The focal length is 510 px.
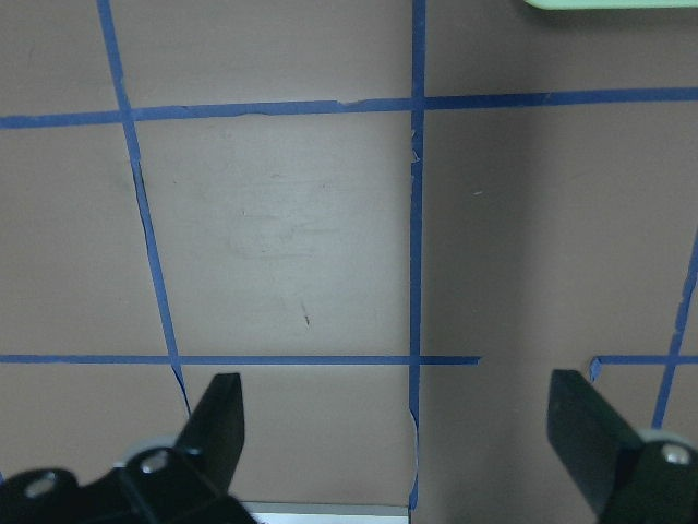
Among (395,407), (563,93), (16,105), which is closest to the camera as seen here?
(563,93)

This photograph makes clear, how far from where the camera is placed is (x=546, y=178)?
418 millimetres

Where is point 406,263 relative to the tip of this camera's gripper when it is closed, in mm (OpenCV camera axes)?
(31, -36, 294)

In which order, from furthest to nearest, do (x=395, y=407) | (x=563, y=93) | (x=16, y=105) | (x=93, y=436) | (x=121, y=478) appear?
(x=93, y=436), (x=395, y=407), (x=16, y=105), (x=563, y=93), (x=121, y=478)

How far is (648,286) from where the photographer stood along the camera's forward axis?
1.469ft

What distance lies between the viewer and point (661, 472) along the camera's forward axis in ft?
0.306

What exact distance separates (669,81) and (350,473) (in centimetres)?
46.8

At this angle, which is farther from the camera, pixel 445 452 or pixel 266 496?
pixel 266 496

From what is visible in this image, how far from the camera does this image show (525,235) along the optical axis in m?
0.437

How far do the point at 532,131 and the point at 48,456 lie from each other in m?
0.606

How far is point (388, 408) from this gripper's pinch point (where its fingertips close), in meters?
0.371

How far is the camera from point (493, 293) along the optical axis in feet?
1.506

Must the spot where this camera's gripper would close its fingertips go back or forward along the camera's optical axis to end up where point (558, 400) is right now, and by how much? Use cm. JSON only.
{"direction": "back", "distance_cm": 2.2}

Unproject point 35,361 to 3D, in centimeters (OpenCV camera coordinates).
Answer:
(-33.0, 10.4, 52.1)

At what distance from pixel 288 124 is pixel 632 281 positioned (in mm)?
325

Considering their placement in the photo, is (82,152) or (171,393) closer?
(82,152)

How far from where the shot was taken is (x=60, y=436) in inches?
21.87

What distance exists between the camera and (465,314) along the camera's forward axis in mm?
469

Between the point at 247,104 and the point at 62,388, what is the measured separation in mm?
359

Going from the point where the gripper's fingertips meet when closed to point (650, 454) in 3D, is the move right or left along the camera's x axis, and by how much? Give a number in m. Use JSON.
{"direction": "right", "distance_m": 0.046}

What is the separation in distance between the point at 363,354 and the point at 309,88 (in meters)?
0.246

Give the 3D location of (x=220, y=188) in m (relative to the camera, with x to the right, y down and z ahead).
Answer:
(-0.117, -0.062, 0.437)

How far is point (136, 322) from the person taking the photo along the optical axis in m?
0.493

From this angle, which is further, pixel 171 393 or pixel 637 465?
pixel 171 393

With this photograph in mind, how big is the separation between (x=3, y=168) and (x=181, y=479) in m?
0.462

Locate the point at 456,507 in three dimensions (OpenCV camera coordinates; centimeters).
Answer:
(10.8, 27.0, 55.8)

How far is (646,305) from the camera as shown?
1.490 ft
